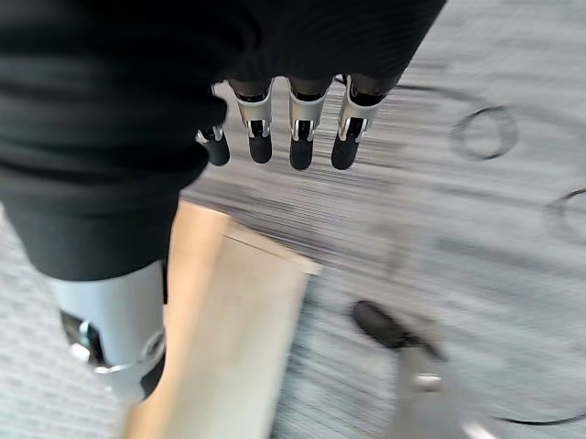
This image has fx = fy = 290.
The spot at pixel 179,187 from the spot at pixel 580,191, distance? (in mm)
740 mm.

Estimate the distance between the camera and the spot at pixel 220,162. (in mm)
166 mm.

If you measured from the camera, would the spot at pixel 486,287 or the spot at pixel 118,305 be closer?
The spot at pixel 118,305.

